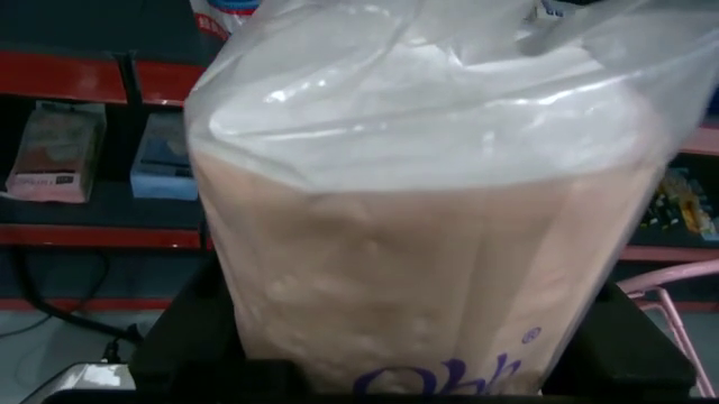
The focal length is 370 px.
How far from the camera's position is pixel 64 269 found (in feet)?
3.181

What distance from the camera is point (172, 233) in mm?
699

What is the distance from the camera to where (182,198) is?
707 millimetres

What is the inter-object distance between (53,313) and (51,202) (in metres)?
0.437

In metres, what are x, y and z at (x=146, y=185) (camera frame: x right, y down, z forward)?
(-0.392, -0.032, 0.684)

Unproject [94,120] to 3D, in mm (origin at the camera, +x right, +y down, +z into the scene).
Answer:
(-516, -163, 720)

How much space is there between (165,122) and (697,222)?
128.1 centimetres

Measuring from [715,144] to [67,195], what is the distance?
3.280 feet

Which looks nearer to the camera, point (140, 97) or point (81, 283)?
point (140, 97)

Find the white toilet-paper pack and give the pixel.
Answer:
(427, 225)

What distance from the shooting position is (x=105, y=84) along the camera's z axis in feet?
1.117

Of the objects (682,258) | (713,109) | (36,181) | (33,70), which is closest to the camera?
(33,70)

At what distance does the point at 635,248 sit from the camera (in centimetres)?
87.1

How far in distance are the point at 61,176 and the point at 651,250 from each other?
4.190ft

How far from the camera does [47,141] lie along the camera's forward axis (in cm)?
68.3

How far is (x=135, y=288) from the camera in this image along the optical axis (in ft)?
3.218

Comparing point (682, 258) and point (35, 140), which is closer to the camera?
point (35, 140)

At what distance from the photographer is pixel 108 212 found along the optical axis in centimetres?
68.3
